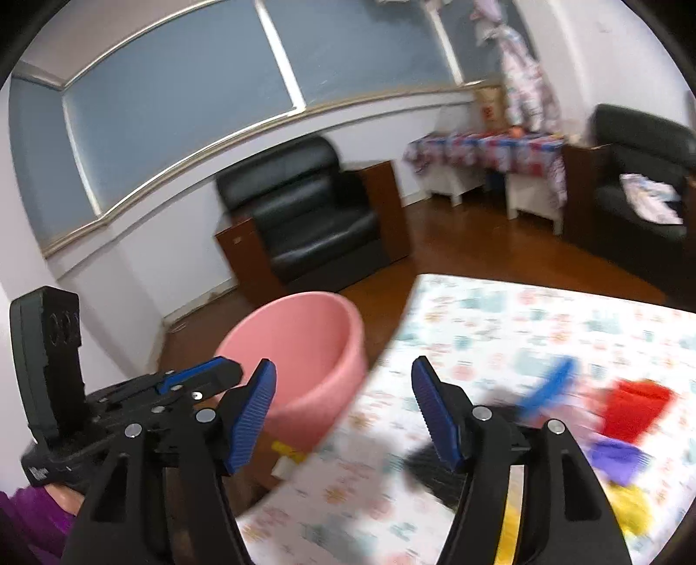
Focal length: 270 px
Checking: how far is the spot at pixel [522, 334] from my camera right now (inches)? 10.8 in
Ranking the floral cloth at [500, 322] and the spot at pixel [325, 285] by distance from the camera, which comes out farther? The spot at pixel [325, 285]
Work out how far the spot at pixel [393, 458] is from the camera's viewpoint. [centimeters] 22.4 cm
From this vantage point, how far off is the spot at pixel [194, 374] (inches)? 6.0 in
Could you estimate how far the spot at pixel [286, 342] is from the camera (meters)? 0.473 m
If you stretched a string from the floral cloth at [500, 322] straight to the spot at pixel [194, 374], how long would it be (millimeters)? 331 mm
